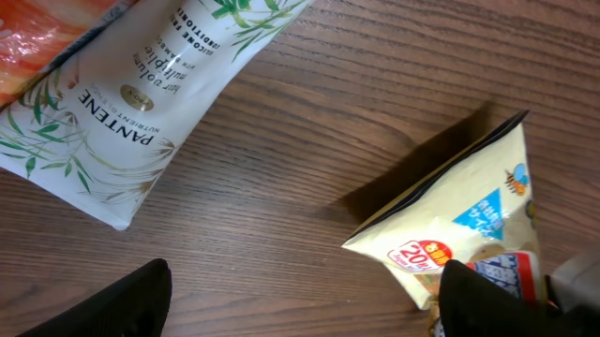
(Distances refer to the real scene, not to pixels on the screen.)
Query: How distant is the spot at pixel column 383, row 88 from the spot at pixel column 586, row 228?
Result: 11.1in
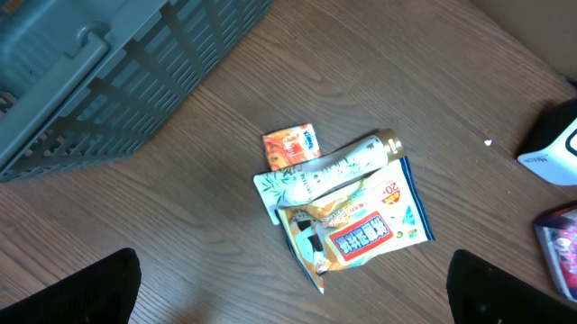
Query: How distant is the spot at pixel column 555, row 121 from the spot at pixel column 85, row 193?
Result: 28.1in
